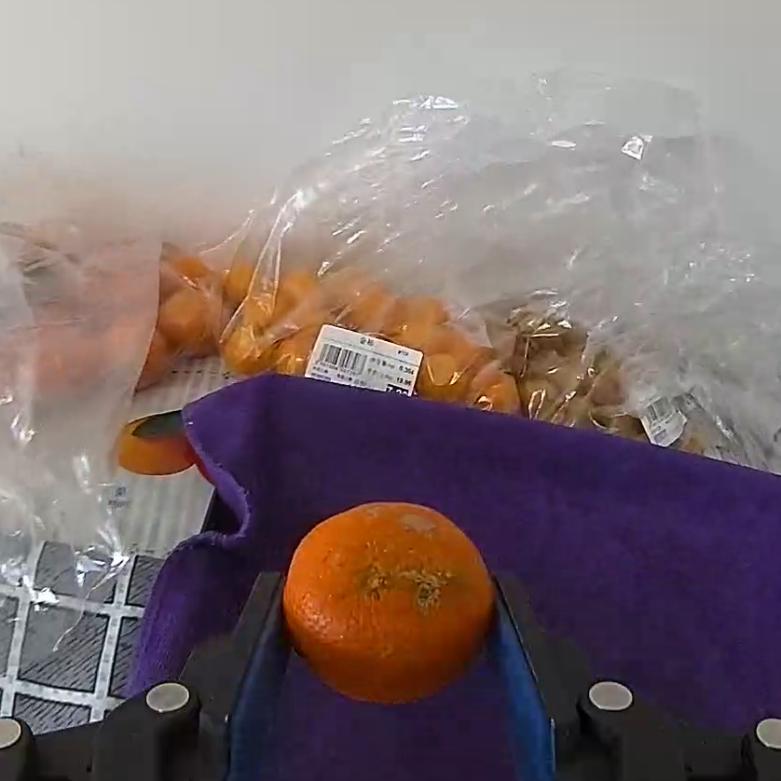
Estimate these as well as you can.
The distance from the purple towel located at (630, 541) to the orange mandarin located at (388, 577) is 8.5 inches.
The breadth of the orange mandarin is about 1.5 inches.
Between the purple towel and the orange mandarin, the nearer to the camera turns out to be the orange mandarin.
